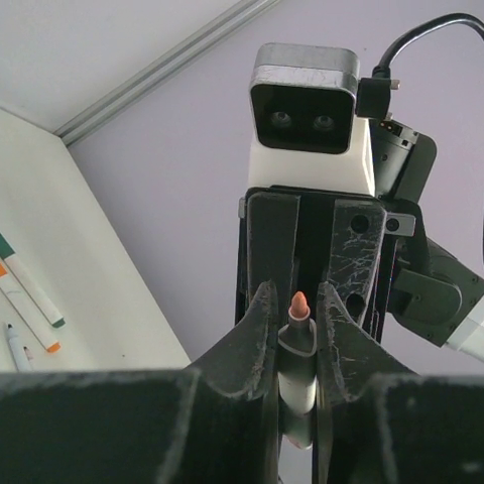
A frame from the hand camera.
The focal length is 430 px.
> If the gripper moves 10 centimeters in the direction it points, is it still short of the pen at (9, 287), or not?
A. No B. Yes
B.
> Side offset from my fingertips to the pen at (9, 287)?
A. left 29.8 centimeters B. right 29.8 centimeters
A.
